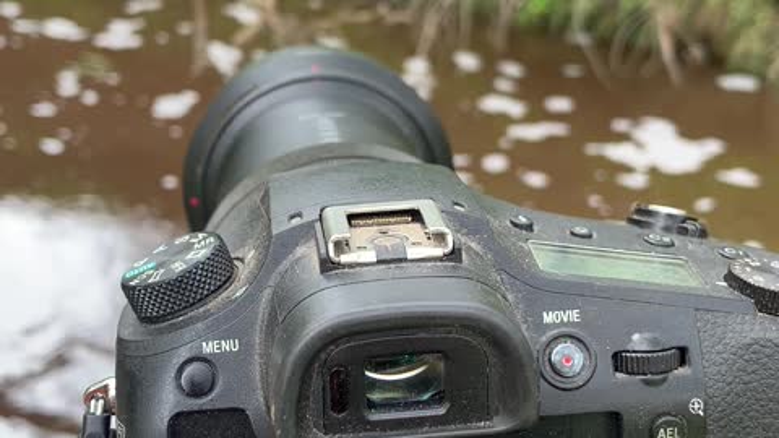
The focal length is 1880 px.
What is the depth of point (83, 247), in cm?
67.2
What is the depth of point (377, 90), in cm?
63.1
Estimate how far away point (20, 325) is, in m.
0.634
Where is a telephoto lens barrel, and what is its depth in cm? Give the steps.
Location: (305, 122)
Opposite edges: (192, 148), (419, 99)
Span in pixels = √((419 − 192)² + (148 − 99)²) = 232 px
True span ≈ 7.7 cm
Depth = focal length × true span ÷ span in pixels = 1880 × 7.7 ÷ 232 = 62.4 cm
